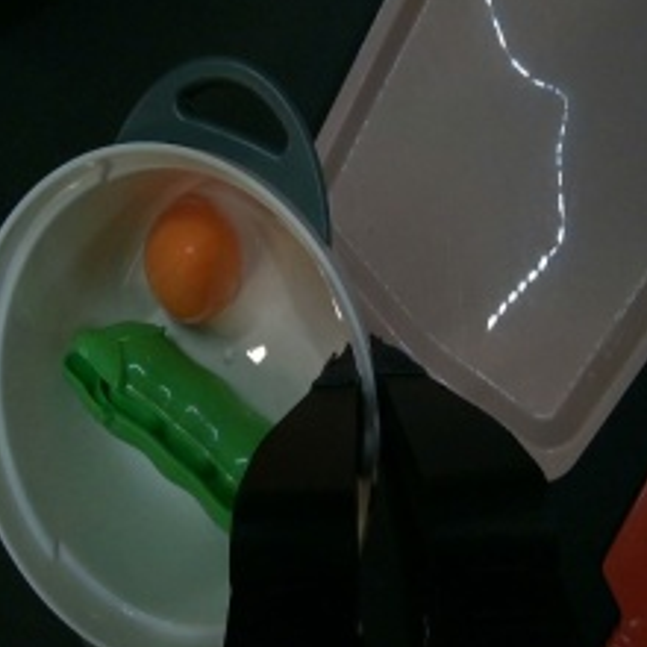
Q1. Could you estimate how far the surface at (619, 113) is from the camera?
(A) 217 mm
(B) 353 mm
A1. (A) 217 mm

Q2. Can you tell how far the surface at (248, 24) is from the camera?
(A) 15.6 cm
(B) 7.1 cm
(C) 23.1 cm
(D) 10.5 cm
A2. (C) 23.1 cm

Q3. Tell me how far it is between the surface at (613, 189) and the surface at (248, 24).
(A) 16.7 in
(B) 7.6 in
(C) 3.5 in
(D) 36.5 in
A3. (B) 7.6 in

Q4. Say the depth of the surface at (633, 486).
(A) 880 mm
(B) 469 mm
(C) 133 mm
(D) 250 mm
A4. (D) 250 mm

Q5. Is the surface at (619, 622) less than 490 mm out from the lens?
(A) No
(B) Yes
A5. (B) Yes

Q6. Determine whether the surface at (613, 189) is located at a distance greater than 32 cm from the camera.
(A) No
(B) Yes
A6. (A) No

